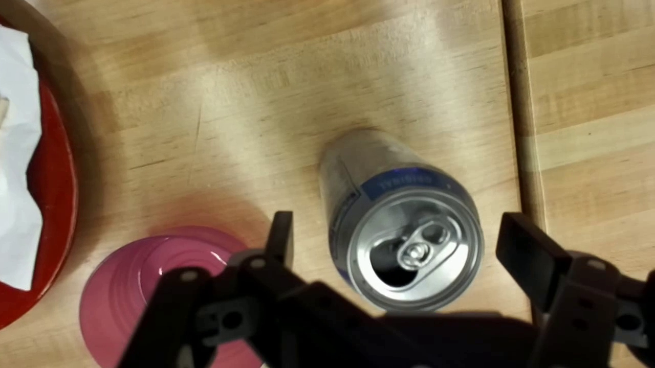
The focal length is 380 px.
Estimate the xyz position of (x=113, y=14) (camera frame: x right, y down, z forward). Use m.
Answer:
(-0.129, -0.102, 0.225)

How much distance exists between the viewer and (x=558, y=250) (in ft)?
0.41

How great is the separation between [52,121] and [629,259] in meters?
0.41

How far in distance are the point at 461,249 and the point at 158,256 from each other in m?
0.21

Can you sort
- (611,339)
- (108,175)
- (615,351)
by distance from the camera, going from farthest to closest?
(615,351), (108,175), (611,339)

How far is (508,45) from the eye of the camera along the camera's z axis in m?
0.25

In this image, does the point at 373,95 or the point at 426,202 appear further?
the point at 373,95

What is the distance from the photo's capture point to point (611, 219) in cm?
28.1

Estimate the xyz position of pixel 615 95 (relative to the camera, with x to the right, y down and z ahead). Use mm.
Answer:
(199, -61, 259)

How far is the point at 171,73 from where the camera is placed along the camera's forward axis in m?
0.23

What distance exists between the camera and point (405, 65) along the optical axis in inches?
9.67

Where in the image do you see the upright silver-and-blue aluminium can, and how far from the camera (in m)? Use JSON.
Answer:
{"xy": [405, 225], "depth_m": 0.149}

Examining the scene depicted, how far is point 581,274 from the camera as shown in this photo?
0.11 meters

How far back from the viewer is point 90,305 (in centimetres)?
23.0

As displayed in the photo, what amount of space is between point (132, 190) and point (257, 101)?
10.4 centimetres

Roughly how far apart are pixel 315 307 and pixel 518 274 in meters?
0.10

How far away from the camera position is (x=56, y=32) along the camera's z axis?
227 millimetres

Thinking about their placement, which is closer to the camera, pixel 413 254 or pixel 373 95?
pixel 413 254
